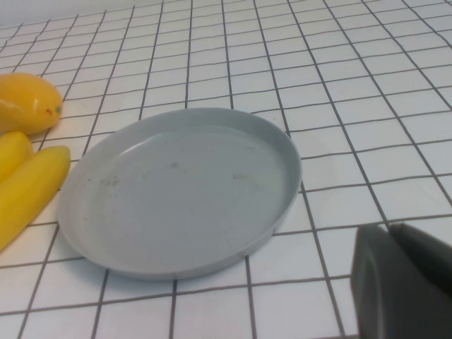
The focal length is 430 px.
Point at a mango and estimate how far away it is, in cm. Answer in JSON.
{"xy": [26, 101], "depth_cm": 41.8}
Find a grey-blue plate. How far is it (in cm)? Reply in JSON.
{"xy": [179, 191], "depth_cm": 35.6}
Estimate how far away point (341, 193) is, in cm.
33.3
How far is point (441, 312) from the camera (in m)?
0.073
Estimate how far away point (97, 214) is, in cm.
34.6
